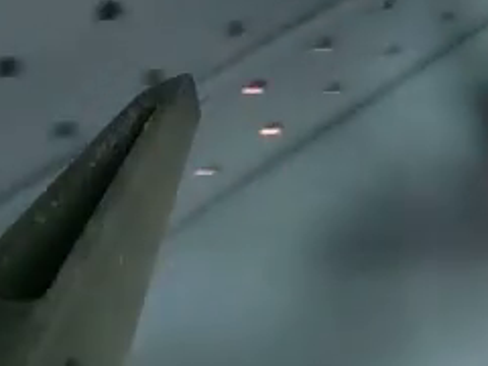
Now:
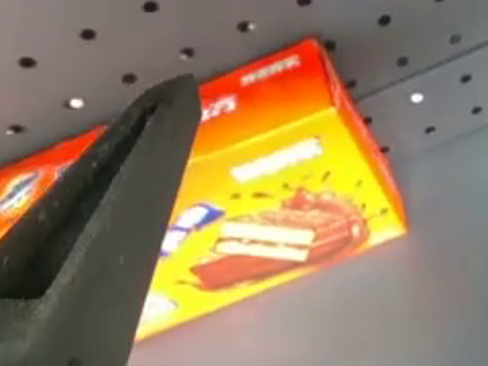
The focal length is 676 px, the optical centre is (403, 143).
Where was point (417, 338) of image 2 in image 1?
out of view
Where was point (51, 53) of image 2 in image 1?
out of view
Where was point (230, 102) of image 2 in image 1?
out of view
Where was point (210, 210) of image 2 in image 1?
out of view
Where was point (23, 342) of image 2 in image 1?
on the gripper
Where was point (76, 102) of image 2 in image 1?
out of view
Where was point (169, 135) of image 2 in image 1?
on the gripper
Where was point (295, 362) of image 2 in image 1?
out of view
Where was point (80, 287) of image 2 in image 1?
on the gripper
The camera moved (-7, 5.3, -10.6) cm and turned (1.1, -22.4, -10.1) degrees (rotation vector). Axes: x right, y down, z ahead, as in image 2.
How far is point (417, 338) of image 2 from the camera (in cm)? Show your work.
Match in image 1: out of view, so can't triangulate
Depth: about 28.9 cm
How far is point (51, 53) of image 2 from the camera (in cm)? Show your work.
Match in image 1: out of view, so can't triangulate
Depth: about 24.0 cm
